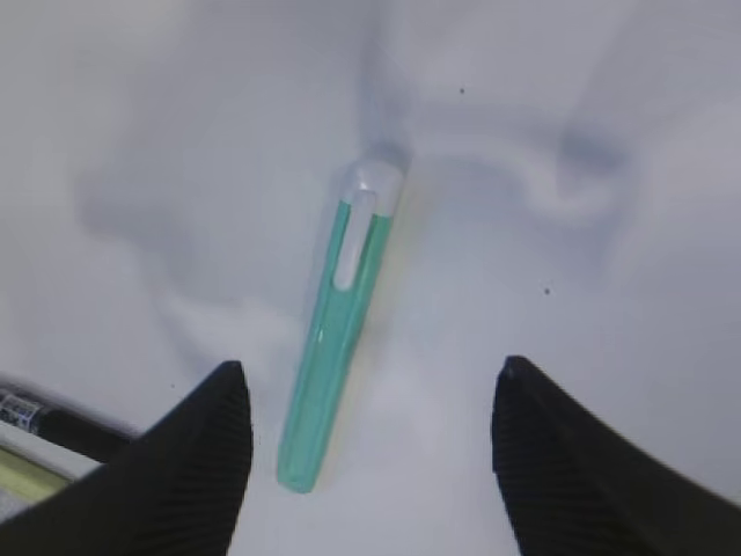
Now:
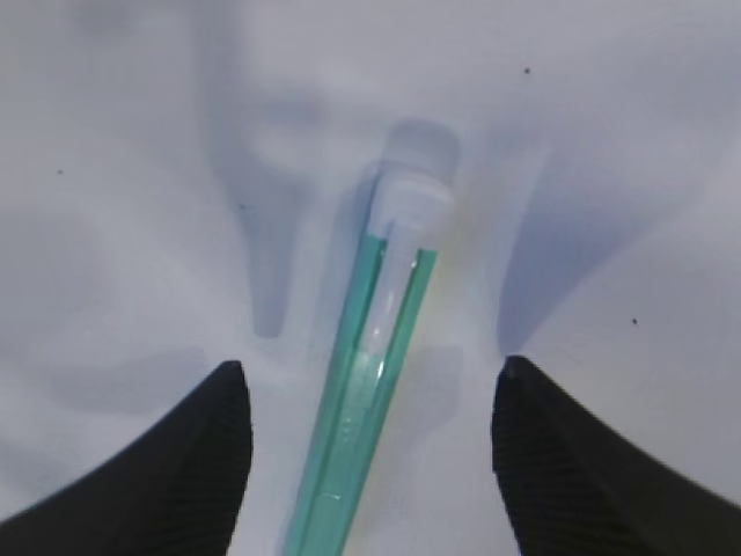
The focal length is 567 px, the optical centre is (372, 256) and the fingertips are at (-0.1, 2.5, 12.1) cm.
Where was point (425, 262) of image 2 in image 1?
[382, 226]
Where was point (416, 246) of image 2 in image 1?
[374, 208]
